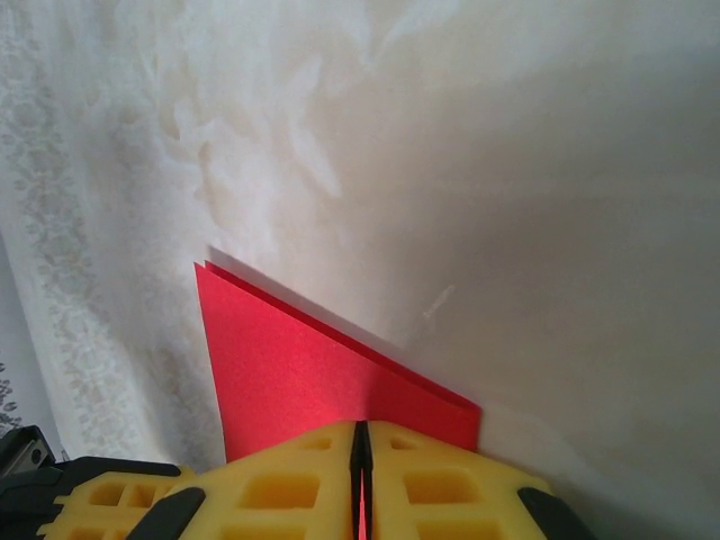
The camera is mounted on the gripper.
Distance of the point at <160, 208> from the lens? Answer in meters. approx. 0.152 meters
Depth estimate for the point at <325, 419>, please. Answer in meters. approx. 0.108 meters
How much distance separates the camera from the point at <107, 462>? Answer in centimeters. approx. 16.6 centimeters
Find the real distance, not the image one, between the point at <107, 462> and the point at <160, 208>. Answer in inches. approx. 3.9 inches
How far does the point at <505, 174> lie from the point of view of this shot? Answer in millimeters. approx. 60 millimeters
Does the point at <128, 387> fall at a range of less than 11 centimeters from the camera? no
